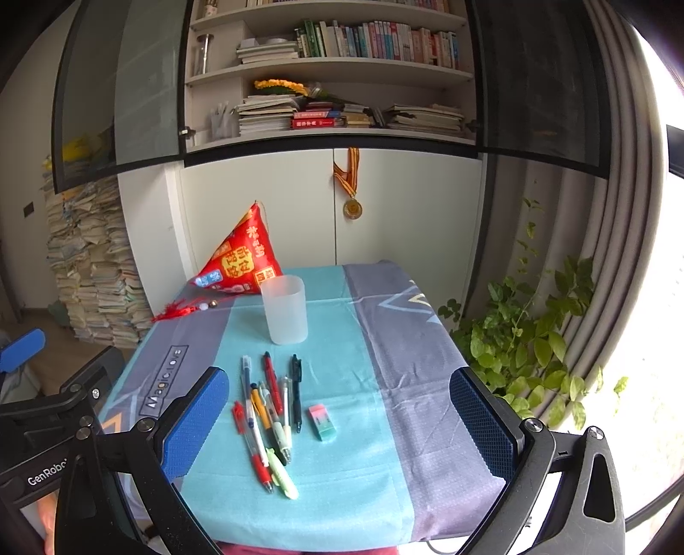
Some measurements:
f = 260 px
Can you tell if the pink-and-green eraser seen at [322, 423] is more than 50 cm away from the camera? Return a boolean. False
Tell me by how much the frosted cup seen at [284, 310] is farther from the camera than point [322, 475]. I'd say 15.9 cm.
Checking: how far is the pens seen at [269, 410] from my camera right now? About 30.1 cm from the camera.
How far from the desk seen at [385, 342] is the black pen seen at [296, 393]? Approximately 17.5 cm.
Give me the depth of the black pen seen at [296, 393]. That's 33.1 cm.
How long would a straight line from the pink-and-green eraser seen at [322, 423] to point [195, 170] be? Just about 83.9 cm.
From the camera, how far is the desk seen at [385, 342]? Approximately 43.1 cm.
